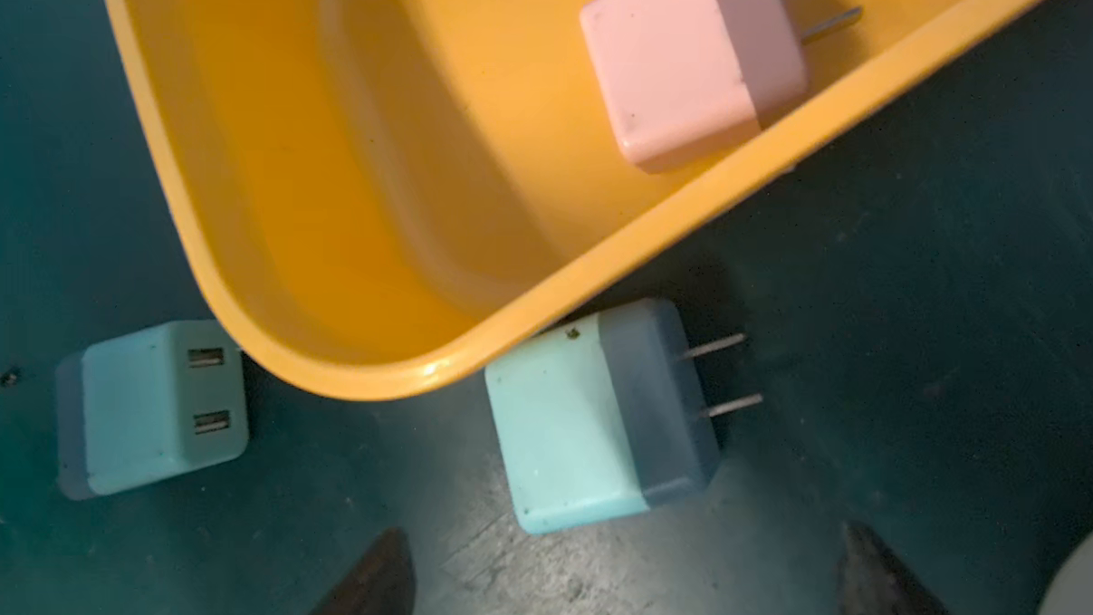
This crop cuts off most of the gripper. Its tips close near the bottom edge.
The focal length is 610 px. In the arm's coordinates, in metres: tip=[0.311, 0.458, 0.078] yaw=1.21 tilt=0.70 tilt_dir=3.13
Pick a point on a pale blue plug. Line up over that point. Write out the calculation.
Pale blue plug: at (604, 415)
Spot straight below the gripper: (698, 500)
Gap right in the picture ≈ -0.016 m
Gap up in the picture ≈ 0.021 m
Picture right, in the arm's axes = (cos(yaw), sin(yaw)) = (cos(1.21), sin(1.21)) = (0.353, 0.936)
Picture up, in the arm's axes = (-sin(yaw), cos(yaw)) = (-0.936, 0.353)
Move = gap right × picture right + gap up × picture up = -0.016 × (0.353, 0.936) + 0.021 × (-0.936, 0.353) = (-0.025, -0.008) m
Target = tip + move = (0.311, 0.458) + (-0.025, -0.008) = (0.286, 0.450) m
Distance to move = √((-0.025)² + (-0.008)²) = 0.026 m
Lined up before moving (within 0.02 m)? 0.026 ≥ 0.02, so no
